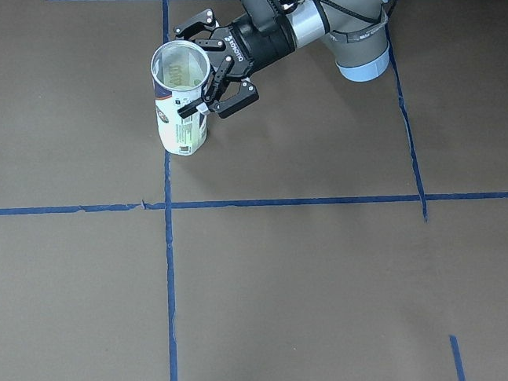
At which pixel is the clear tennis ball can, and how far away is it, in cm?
(180, 69), 76.2 cm
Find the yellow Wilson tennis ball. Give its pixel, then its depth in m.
(177, 73), 0.765 m
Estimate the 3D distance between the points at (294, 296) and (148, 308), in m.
0.213
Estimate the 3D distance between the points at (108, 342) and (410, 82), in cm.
65.1
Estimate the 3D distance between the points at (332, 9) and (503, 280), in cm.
49.1
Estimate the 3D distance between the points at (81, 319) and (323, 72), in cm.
55.9
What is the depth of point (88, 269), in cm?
79.0
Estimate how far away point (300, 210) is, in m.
0.843
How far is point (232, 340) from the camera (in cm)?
75.7
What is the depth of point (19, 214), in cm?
81.8
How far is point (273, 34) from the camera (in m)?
0.681
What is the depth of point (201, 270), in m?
0.800
